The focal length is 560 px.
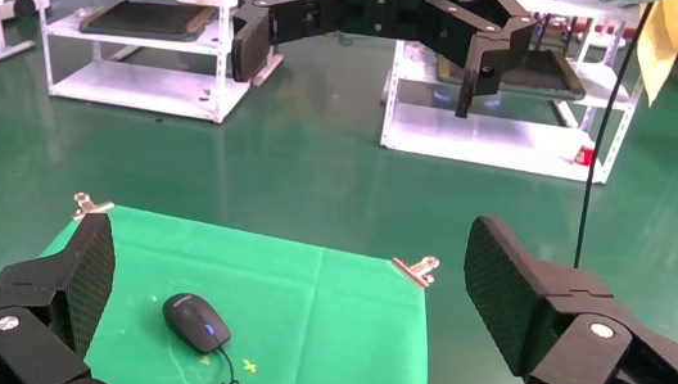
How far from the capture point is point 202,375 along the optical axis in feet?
2.180

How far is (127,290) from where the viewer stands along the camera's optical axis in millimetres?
759

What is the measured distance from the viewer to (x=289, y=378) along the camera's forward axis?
685 mm

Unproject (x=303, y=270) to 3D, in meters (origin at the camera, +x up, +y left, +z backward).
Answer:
(-0.120, 0.056, -0.856)

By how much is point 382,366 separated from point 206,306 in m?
0.239

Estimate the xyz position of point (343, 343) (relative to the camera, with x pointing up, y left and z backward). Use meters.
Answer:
(-0.201, -0.004, -0.745)

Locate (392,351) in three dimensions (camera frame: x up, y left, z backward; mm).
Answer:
(-209, -67, -748)

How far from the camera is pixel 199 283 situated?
0.795m

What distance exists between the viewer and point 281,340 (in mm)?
732

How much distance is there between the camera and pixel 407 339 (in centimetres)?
77.0

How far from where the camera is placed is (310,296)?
81.1cm

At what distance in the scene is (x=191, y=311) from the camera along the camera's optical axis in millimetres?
703

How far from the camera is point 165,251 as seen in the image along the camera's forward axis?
842 millimetres

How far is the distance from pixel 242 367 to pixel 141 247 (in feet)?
0.904
